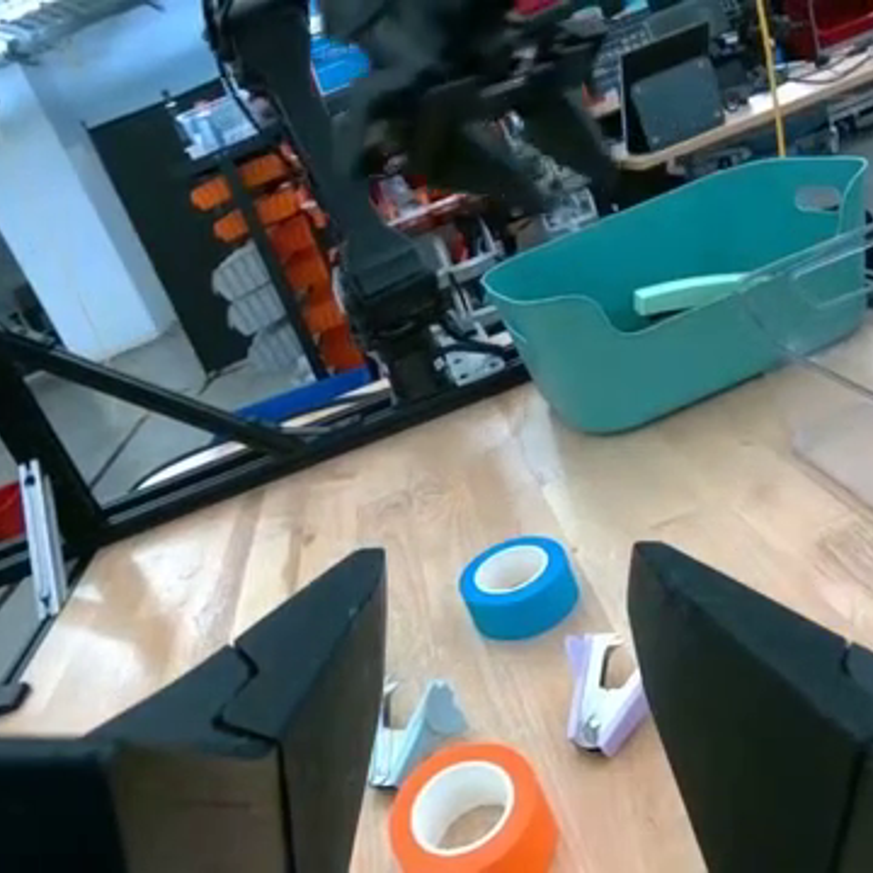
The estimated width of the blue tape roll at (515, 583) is 6cm.
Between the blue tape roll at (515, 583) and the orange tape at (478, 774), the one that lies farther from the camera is the blue tape roll.
